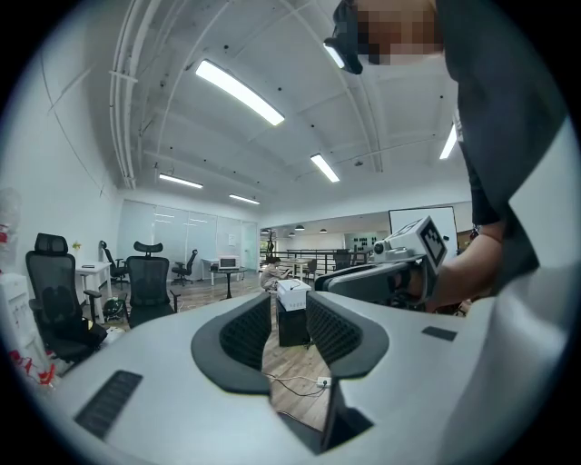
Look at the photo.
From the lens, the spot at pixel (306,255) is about 5.19 m away.
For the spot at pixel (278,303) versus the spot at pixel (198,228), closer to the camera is the spot at pixel (278,303).
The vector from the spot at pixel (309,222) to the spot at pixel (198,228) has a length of 4.16 m.
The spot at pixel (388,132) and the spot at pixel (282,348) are 4.37 m apart.
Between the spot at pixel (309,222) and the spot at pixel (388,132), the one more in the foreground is the spot at pixel (388,132).
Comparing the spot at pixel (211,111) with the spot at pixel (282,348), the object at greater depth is the spot at pixel (211,111).
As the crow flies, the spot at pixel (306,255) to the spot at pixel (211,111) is 5.20 m.
